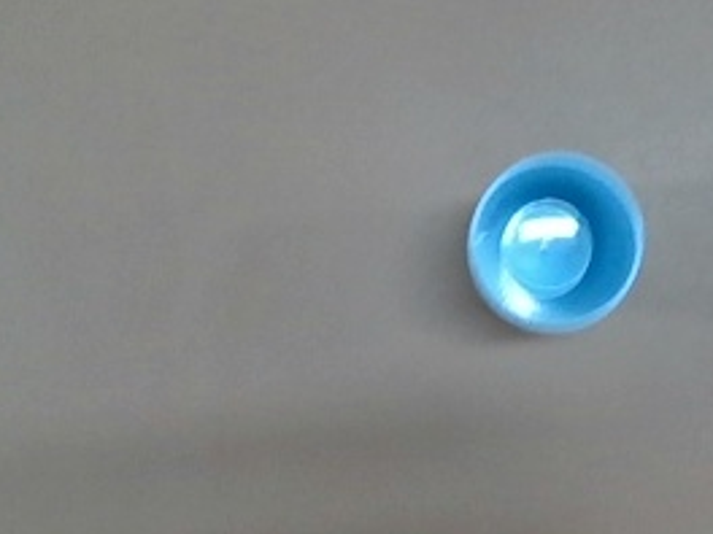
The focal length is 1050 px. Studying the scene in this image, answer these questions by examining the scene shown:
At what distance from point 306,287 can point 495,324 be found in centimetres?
11.2

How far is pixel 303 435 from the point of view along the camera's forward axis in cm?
62.2

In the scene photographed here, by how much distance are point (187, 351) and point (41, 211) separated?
0.116 m

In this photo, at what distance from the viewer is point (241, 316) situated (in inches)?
24.67

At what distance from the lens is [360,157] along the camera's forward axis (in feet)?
2.025

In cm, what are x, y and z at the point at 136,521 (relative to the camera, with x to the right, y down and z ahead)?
(-13.0, 15.3, 63.6)

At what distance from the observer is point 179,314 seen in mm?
631

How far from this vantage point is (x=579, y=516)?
60.0 centimetres

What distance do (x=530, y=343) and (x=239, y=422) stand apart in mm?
178

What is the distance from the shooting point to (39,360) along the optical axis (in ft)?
2.108

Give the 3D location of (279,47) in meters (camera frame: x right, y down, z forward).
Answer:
(-0.042, -0.124, 0.623)

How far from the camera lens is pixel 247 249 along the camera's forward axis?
626 mm

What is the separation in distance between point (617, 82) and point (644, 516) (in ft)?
0.836

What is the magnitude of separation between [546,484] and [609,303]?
132mm

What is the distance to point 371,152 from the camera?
0.617m

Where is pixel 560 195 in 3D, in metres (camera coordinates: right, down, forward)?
(0.111, -0.039, 0.564)

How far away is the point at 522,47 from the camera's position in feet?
1.983

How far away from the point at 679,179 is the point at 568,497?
7.79 inches
